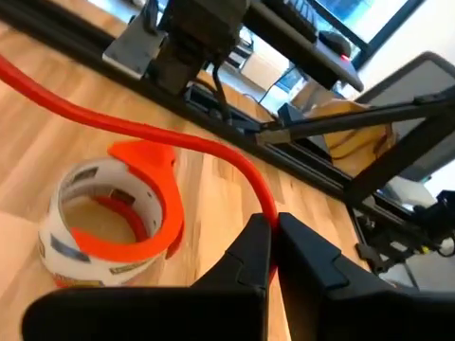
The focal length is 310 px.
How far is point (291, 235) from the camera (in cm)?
8.1
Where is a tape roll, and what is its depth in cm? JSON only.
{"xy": [126, 180], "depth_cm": 24.1}
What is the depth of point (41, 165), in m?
0.250
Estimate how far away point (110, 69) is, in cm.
37.3
